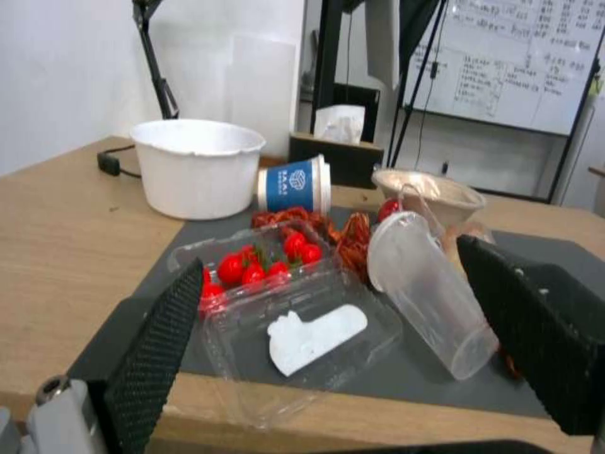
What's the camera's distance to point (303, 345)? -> It's 29.7 centimeters away.
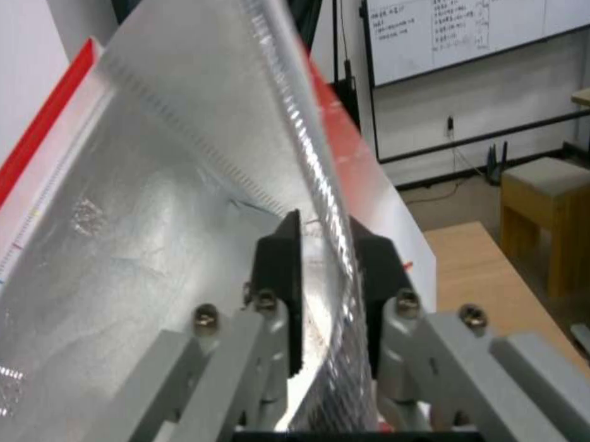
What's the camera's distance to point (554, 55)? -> It's 235.6 centimeters away.
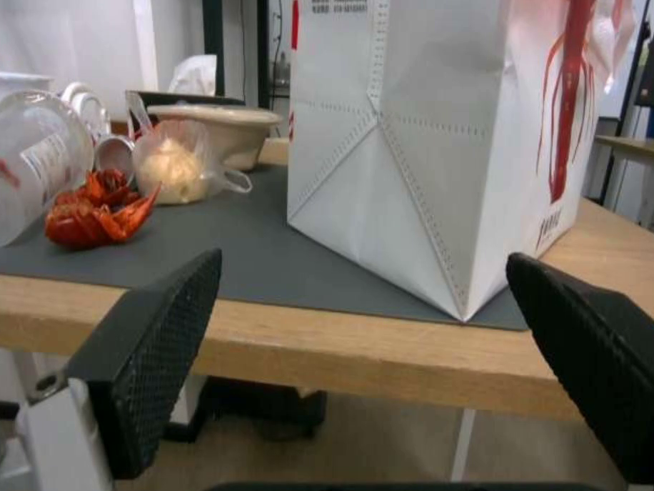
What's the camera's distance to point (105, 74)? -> It's 78.5 centimeters away.
